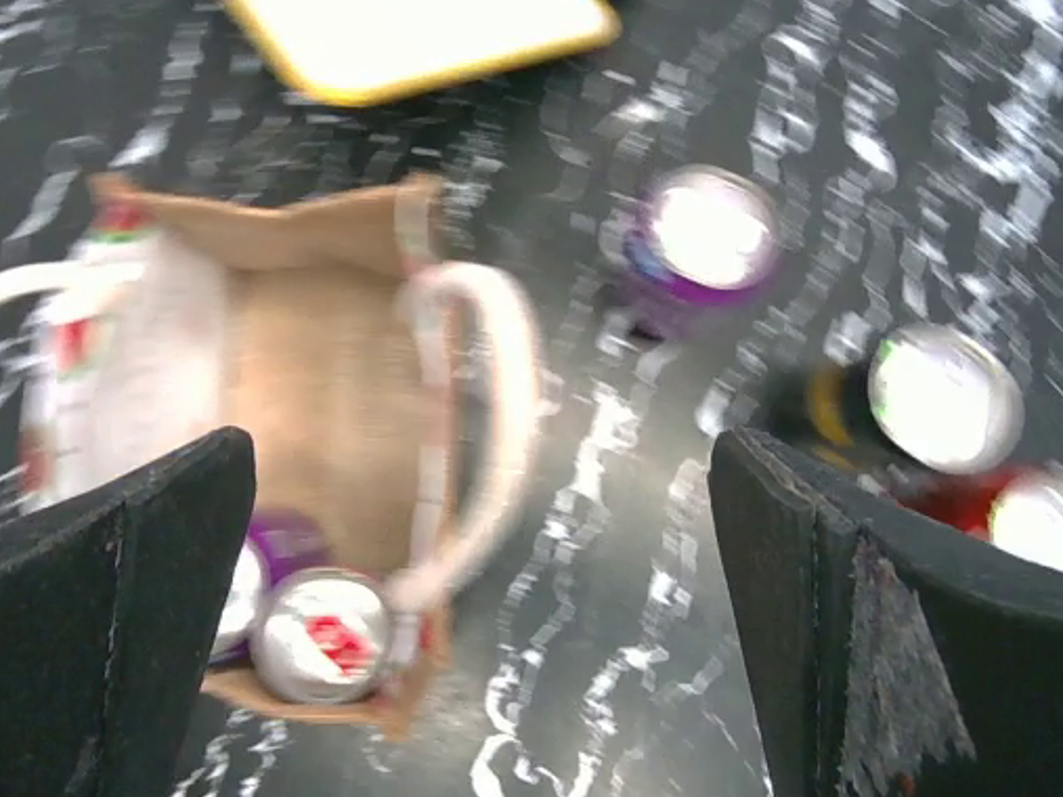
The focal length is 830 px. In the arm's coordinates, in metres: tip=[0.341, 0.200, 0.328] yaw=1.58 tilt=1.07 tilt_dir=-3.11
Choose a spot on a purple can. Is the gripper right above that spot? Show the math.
Purple can: at (701, 246)
Where the gripper would land: (498, 461)
Gap right in the image ≈ 0.084 m
Gap up in the image ≈ 0.099 m
Image right, in the arm's axes = (cos(yaw), sin(yaw)) = (cos(1.58), sin(1.58)) = (-0.009, 1.000)
Image up, in the arm's axes = (-sin(yaw), cos(yaw)) = (-1.000, -0.009)
Move = gap right · image right + gap up · image up = 0.084 · (-0.009, 1.000) + 0.099 · (-1.000, -0.009) = (-0.100, 0.083) m
Goal = tip + move = (0.341, 0.200) + (-0.100, 0.083) = (0.241, 0.283) m
Length of the move = √((-0.100)² + 0.083²) = 0.130 m
Lined up (within 0.02 m)? 0.130 ≥ 0.02, so no
